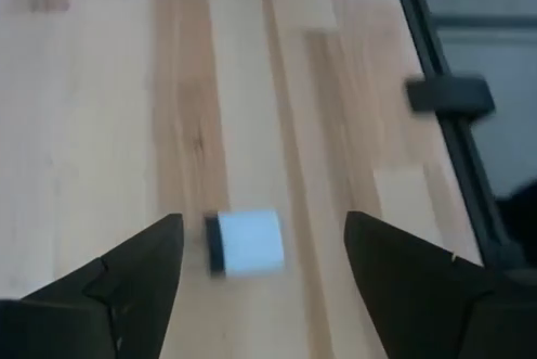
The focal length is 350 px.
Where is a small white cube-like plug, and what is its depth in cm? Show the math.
Position in the image: (246, 240)
Edges: (207, 246), (281, 239)
Size in pixels = sqrt((281 - 207)**2 + (246 - 239)**2) = 74 px
Actual size ~ 3.5 cm
Depth = focal length * actual size / size in pixels = 350 * 3.5 / 74 = 16.6 cm
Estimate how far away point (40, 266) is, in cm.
17.1
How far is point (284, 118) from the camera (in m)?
0.21
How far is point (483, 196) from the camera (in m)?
0.21
